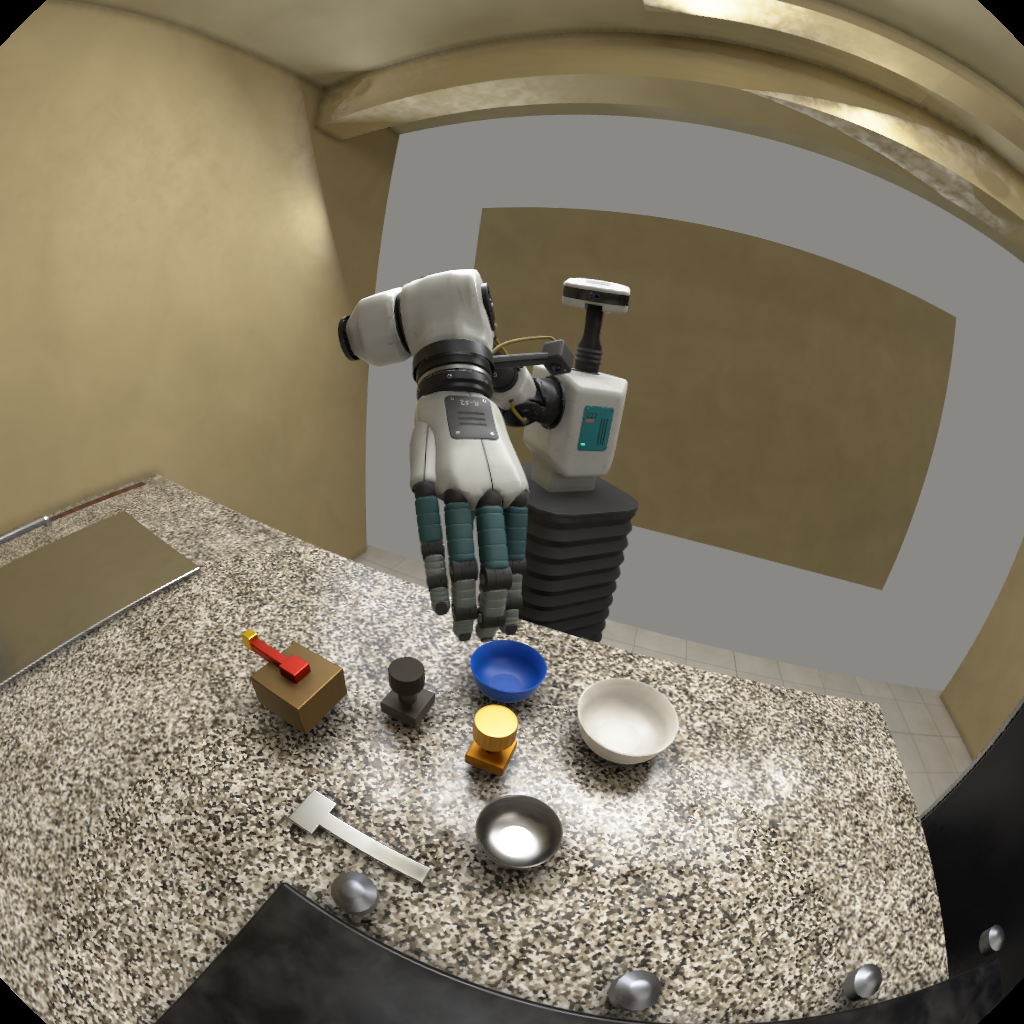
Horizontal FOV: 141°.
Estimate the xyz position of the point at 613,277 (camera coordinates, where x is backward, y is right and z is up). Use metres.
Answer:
(-2.985, 0.833, 1.925)

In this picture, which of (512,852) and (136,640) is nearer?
(512,852)

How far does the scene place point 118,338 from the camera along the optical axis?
0.85 metres

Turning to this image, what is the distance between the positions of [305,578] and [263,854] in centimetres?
56.1

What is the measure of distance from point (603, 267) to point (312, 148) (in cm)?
244.4

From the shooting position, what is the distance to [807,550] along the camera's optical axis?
10.148 ft

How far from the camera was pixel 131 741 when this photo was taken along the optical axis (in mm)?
327

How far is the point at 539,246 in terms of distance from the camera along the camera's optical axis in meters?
3.09

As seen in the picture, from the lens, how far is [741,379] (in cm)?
289.7

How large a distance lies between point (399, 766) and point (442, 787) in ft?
0.20

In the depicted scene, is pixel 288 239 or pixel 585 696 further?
pixel 288 239

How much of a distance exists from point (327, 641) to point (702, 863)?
62.6cm

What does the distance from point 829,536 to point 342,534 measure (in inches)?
153.84

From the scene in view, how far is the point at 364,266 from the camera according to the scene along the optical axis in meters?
1.89

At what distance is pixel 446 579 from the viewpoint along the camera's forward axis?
0.826 ft

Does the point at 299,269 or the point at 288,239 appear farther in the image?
the point at 299,269

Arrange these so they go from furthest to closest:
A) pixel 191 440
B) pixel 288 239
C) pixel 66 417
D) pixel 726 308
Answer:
1. pixel 726 308
2. pixel 288 239
3. pixel 191 440
4. pixel 66 417

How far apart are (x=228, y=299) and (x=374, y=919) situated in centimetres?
185.4

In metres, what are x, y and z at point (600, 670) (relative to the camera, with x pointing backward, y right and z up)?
(-0.640, 0.145, -0.260)

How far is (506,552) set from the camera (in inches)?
9.98

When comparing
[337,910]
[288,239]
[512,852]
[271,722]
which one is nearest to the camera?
[337,910]

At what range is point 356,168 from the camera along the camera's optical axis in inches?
59.80

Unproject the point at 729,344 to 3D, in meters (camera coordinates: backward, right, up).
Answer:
(-2.841, 1.740, 1.340)
